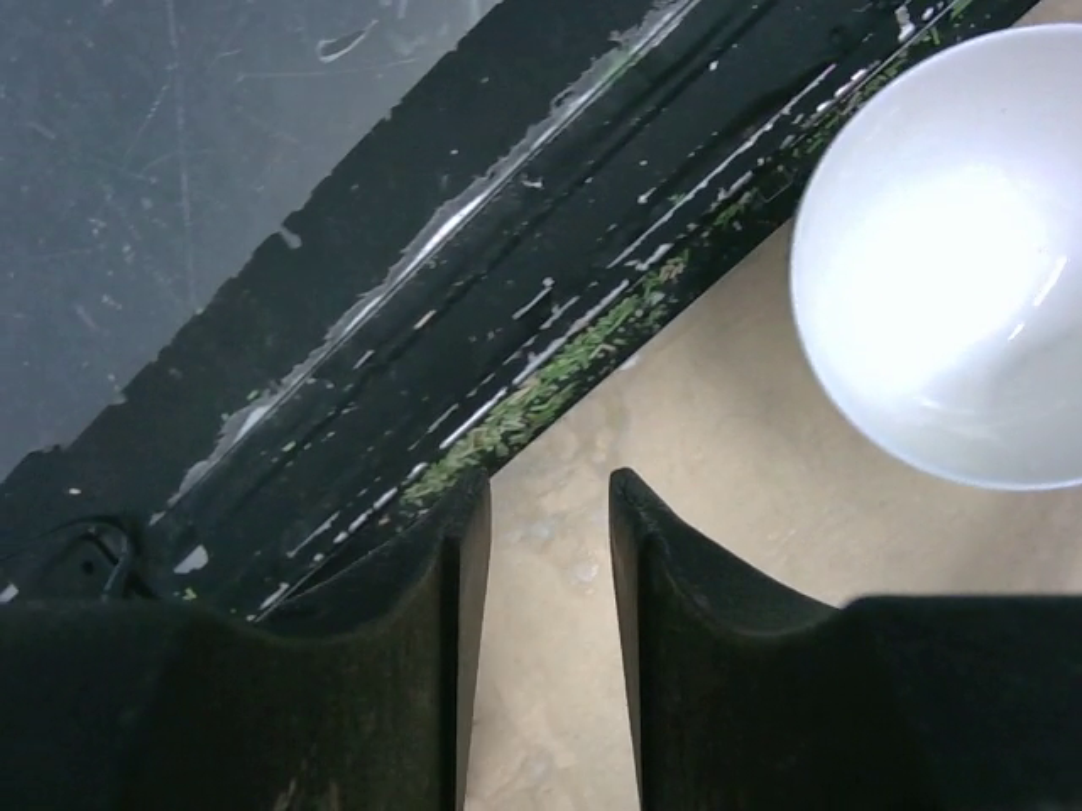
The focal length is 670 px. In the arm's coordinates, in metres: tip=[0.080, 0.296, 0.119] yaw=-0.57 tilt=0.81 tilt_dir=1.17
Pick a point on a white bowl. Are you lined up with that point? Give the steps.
White bowl: at (937, 240)
Where the gripper would land if lowered straight down: (599, 426)
Gap right in the picture ≈ 0.114 m
Gap up in the picture ≈ 0.066 m
Picture right, in the arm's axes = (cos(yaw), sin(yaw)) = (cos(-0.57), sin(-0.57)) = (0.842, -0.540)
Picture up, in the arm's axes = (-sin(yaw), cos(yaw)) = (0.540, 0.842)
Move = gap right × picture right + gap up × picture up = 0.114 × (0.842, -0.540) + 0.066 × (0.540, 0.842) = (0.132, -0.006) m
Target = tip + move = (0.080, 0.296) + (0.132, -0.006) = (0.212, 0.290) m
Distance to move = √(0.132² + (-0.006)²) = 0.132 m
Lined up (within 0.02 m)? 0.132 ≥ 0.02, so no
